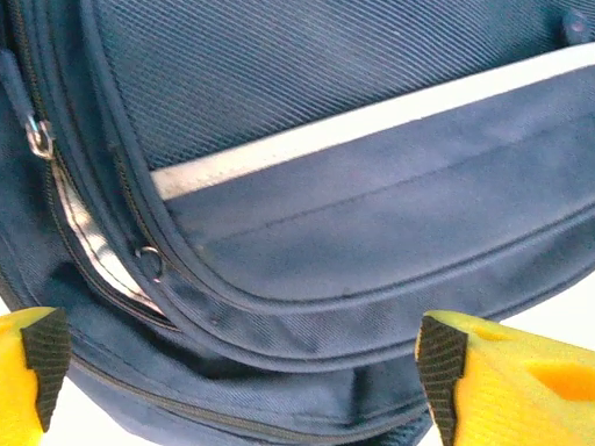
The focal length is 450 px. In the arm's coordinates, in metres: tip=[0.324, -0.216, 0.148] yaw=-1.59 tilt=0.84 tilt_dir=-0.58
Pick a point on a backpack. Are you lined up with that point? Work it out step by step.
Backpack: pixel (327, 63)
Going straight down, the gripper lands at: (121, 302)
Error right in the image ~ 0.057 m
Error up in the image ~ 0.087 m
Image right, in the arm's axes = (cos(yaw), sin(yaw)) = (cos(-1.59), sin(-1.59)) = (-0.019, -1.000)
Image up, in the arm's axes = (-sin(yaw), cos(yaw)) = (1.000, -0.019)
Move = error right * image right + error up * image up = 0.057 * (-0.019, -1.000) + 0.087 * (1.000, -0.019) = (0.086, -0.059) m
New position = tip + move = (0.324, -0.216) + (0.086, -0.059) = (0.410, -0.275) m
Distance to move = sqrt(0.086**2 + (-0.059)**2) = 0.104 m
Lined up (within 0.02 m)? 0.104 >= 0.02, so no
